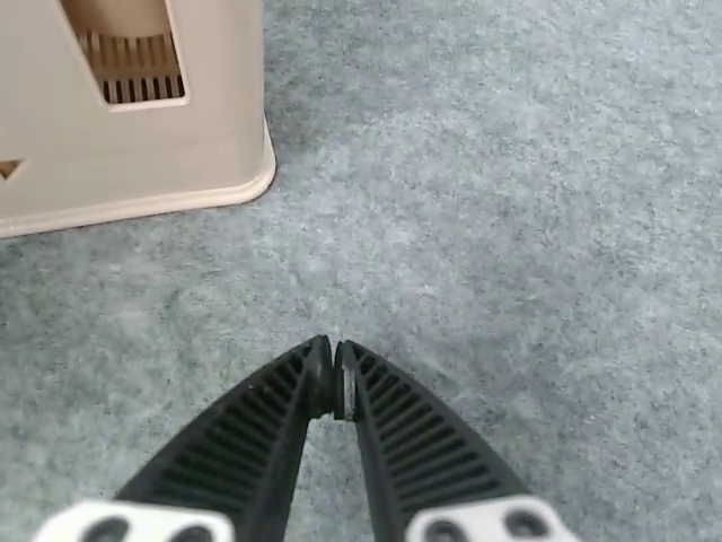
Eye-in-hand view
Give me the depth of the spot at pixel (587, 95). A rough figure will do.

approx. 25 centimetres

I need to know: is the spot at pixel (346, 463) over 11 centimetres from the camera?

yes

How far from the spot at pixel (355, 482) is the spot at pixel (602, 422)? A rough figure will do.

approx. 9 centimetres

